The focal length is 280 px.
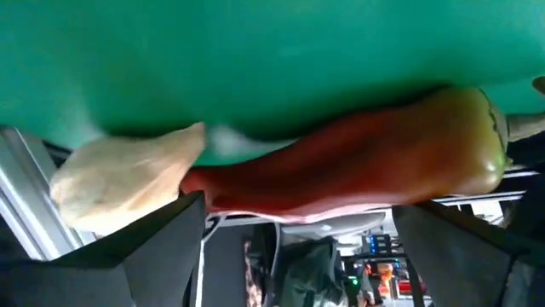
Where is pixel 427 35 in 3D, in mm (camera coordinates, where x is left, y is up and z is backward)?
(-40, 32, -74)

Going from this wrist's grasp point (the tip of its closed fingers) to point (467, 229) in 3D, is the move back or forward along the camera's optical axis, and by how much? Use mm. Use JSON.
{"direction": "back", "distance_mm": 38}

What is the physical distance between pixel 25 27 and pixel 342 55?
0.285ft

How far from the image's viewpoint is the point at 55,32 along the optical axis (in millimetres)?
74

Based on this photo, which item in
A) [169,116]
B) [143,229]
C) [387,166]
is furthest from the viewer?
[169,116]

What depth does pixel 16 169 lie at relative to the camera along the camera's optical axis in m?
0.115

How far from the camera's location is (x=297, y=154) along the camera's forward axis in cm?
11.1

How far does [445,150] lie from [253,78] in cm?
6.5

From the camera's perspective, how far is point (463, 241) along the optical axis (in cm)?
7.1

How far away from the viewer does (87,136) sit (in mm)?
128

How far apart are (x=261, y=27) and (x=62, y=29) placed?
0.175ft

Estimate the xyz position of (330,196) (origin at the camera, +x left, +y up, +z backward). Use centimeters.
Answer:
(-1.9, -1.5, -10.1)

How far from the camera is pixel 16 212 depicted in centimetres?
11.5

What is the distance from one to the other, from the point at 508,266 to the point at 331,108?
0.227 ft

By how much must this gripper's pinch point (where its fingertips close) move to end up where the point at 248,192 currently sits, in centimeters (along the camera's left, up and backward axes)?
(2.3, 0.3, -0.6)

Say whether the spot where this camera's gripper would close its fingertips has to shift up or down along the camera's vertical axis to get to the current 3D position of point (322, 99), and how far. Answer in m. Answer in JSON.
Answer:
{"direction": "up", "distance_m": 0.038}

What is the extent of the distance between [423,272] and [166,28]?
0.106 metres

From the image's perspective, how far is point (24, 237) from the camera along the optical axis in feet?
0.378

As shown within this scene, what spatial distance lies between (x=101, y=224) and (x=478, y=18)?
0.460ft

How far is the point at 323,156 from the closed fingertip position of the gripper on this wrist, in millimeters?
19

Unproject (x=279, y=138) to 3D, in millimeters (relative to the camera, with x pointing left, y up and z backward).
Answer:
(-1, 7, -130)

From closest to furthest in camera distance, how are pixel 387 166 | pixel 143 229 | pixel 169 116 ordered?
pixel 143 229 < pixel 387 166 < pixel 169 116

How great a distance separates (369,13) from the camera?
0.069 meters

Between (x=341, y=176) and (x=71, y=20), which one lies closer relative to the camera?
(x=71, y=20)

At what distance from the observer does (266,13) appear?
6.9 centimetres
